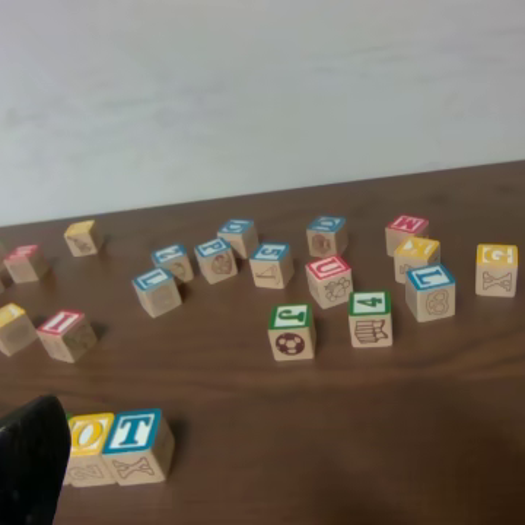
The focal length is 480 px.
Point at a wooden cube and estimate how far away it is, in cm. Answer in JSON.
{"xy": [496, 255], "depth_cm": 36.9}
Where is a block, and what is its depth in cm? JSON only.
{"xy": [140, 442], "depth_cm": 26.8}
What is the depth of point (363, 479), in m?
0.26
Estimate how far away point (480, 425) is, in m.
0.28
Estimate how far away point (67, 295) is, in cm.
48.5
